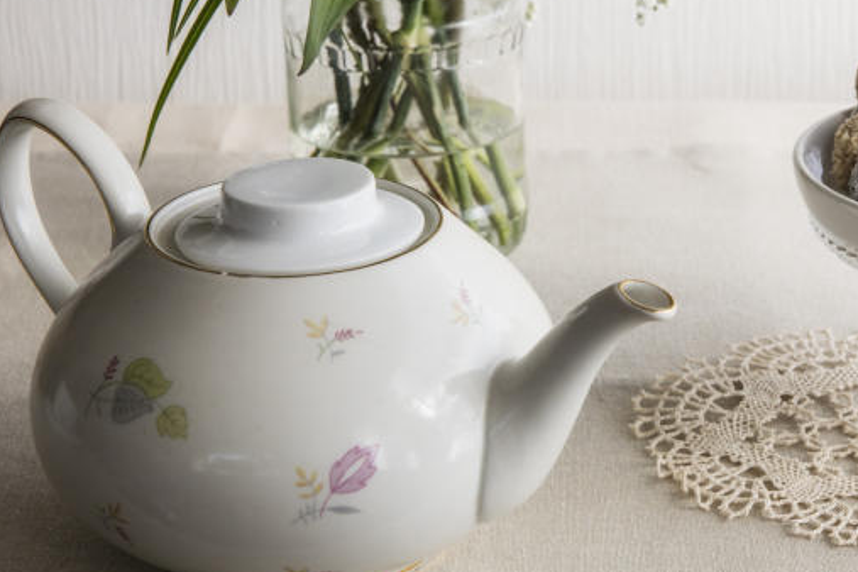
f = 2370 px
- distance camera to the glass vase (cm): 104.3
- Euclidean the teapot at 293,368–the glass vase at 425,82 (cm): 28.3
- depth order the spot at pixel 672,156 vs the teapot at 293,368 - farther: spot at pixel 672,156
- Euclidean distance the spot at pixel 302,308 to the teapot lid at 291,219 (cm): 3.5
